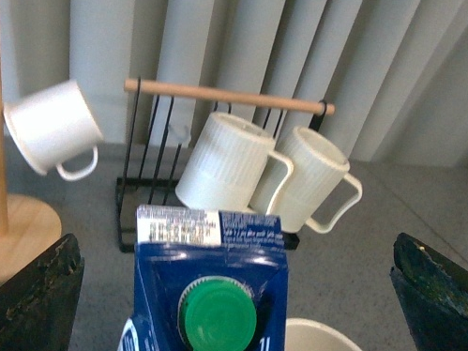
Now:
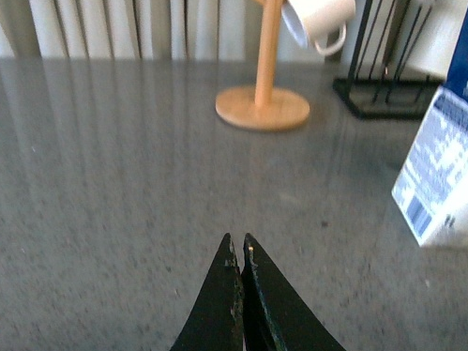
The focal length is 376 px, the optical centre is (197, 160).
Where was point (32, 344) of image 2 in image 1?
out of view
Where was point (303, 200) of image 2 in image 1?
out of view
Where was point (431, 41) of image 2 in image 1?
[196, 174]
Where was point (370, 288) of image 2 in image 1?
out of view
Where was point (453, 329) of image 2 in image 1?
out of view
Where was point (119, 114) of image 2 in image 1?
out of view
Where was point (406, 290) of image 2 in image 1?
out of view
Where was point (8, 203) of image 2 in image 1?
out of view
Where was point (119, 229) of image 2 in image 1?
out of view
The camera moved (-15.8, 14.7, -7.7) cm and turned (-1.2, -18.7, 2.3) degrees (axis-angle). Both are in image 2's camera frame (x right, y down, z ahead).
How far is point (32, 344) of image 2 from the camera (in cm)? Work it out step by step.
Match in image 1: out of view, so can't triangulate
Estimated depth ≈ 22.4 cm
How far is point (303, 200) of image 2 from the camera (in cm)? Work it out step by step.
Match in image 1: out of view, so can't triangulate
Estimated depth ≈ 35.1 cm
